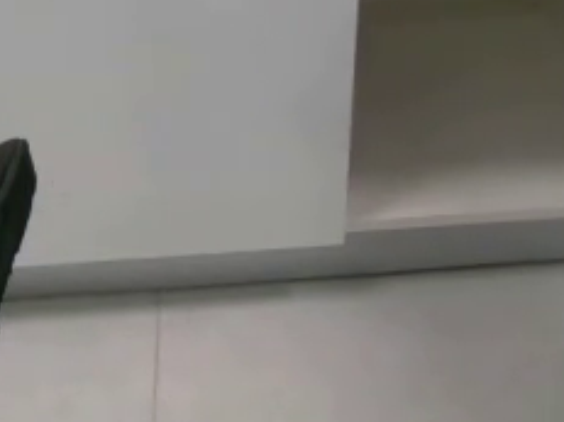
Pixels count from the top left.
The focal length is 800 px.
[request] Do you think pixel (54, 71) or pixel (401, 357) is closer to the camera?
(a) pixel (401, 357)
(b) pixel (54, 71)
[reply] (b)
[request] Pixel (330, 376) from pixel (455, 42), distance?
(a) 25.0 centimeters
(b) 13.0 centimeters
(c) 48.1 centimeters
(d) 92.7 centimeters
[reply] (c)
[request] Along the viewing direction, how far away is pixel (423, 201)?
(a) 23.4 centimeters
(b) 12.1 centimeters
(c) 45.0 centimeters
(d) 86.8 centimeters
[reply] (d)
